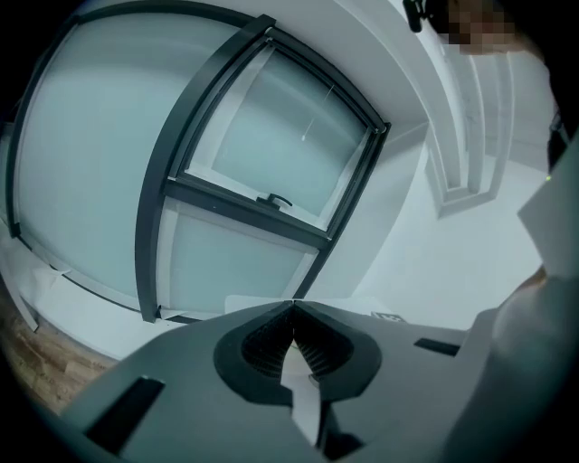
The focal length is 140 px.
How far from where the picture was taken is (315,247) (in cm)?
78.2

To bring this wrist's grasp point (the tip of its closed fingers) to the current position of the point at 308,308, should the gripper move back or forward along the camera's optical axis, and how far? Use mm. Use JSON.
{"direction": "back", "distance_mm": 20}

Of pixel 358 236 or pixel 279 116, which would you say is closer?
pixel 279 116

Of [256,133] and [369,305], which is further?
[369,305]

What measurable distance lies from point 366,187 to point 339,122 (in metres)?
0.39

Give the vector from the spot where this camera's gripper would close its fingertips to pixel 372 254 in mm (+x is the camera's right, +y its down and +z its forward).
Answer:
(365, 49, 459)

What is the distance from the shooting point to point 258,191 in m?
0.60

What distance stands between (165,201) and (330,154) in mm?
809

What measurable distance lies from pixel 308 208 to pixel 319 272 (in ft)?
1.28

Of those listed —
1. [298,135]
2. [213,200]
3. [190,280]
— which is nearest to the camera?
[213,200]

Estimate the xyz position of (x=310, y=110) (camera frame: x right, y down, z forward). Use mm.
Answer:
(95, -585, 523)

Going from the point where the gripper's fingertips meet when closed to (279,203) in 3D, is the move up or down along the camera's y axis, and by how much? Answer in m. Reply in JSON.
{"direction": "up", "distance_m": 0.194}

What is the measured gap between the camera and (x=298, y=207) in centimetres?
70.3

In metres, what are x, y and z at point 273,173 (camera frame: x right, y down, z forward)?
(-0.079, -0.271, 0.591)

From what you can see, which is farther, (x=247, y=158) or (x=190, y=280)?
(x=190, y=280)

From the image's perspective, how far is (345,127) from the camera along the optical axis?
610 mm

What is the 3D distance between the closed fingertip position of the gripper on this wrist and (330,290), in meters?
0.68

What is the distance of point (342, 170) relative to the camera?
710 millimetres

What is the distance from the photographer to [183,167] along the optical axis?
0.41 meters

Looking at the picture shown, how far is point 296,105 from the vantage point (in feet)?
1.62

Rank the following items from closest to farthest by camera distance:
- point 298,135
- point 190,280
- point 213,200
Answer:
point 213,200, point 298,135, point 190,280

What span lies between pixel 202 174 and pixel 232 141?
18.3 centimetres

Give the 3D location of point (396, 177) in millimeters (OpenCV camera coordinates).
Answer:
(522, -271, 549)

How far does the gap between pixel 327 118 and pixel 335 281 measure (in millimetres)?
859

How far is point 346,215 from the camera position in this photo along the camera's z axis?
2.438 feet

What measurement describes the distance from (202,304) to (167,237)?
1.526 ft

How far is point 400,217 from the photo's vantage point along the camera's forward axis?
51.7 centimetres
